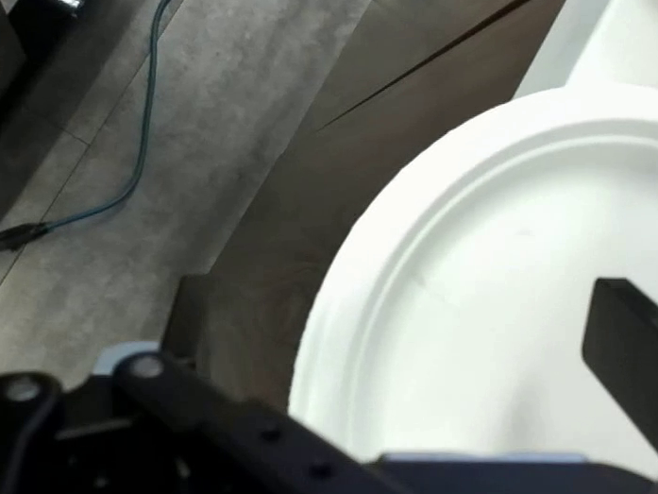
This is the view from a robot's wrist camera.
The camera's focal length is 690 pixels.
point column 229, row 44 z distance from camera:
1.03 meters
depth to point column 506, row 437:
0.23 meters
depth at point column 86, row 19:
0.98 meters
